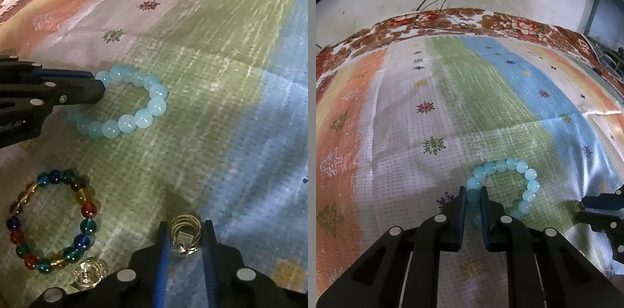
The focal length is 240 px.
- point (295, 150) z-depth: 122 mm
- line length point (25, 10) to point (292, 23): 379 mm
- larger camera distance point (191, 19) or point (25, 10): point (25, 10)
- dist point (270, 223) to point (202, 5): 209 mm
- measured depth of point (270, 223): 107 mm
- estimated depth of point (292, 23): 175 mm
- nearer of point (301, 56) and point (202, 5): point (301, 56)
